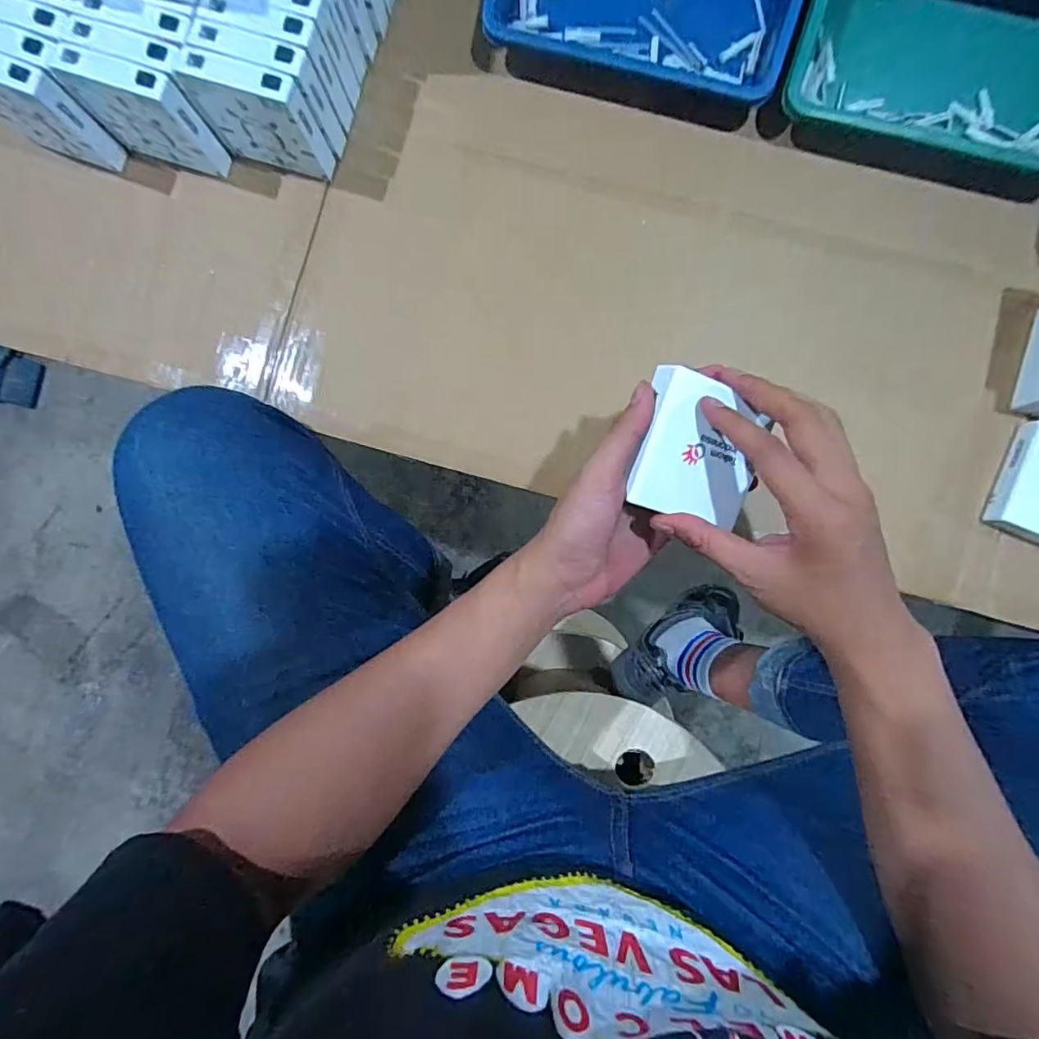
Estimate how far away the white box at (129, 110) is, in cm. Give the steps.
Endpoints: (71, 46), (213, 177)
True size: about 15.3 cm
Size in the image = sqrt((213 - 71)^2 + (177 - 46)^2) = 193 px
Focal length: about 540 px
Distance = focal length * true size / size in the image = 540 * 15.3 / 193 = 42.8 cm
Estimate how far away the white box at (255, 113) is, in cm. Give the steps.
Endpoints: (183, 50), (331, 177)
True size: about 15.3 cm
Size in the image = sqrt((331 - 183)^2 + (177 - 50)^2) = 195 px
Distance = focal length * true size / size in the image = 540 * 15.3 / 195 = 42.4 cm
